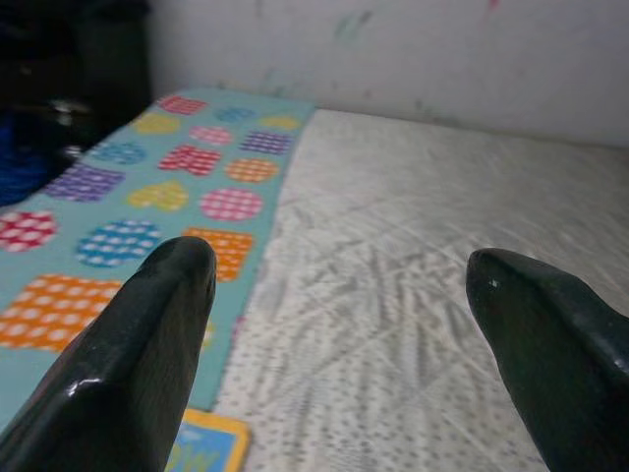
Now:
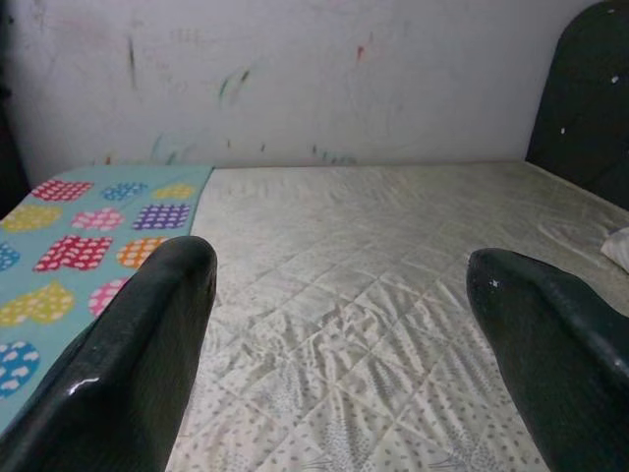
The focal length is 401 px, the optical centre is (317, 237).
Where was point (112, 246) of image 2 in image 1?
[221, 160]
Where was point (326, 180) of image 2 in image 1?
[426, 137]
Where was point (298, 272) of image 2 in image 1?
[387, 214]
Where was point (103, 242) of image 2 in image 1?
[214, 155]
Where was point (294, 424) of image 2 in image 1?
[369, 337]
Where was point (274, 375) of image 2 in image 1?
[356, 295]
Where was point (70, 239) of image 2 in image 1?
[187, 147]
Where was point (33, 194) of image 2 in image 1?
[158, 104]
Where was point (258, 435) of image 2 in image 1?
[337, 338]
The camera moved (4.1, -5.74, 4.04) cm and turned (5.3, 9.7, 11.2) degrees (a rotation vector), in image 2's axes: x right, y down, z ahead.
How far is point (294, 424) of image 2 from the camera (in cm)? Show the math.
Same point in image 1: (369, 337)
Lens distortion: small
Without the rotation = (369, 337) rotated by (-5.3, -9.7, -11.2) degrees = (324, 370)
Parallax in y = 370 - 424 = -54 px
Pixels from centre = 370 - 237 = 133 px
Depth = (focal length × move down - pixels from centre × move ahead) / parallax = (401 × (-5.74) - 133 × 4.04) / (-54) = (-2301.74 - 537.32) / (-54) = -2839.06 / (-54) = 52.6 cm
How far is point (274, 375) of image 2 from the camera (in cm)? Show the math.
Same point in image 1: (356, 295)
Lens distortion: small
Without the rotation = (356, 295) rotated by (-5.3, -9.7, -11.2) degrees = (303, 331)
Parallax in y = 331 - 375 = -44 px
Pixels from centre = 331 - 237 = 94 px
Depth = (focal length × move down - pixels from centre × move ahead) / parallax = (401 × (-5.74) - 94 × 4.04) / (-44) = (-2301.74 - 379.76) / (-44) = -2681.5 / (-44) = 60.9 cm
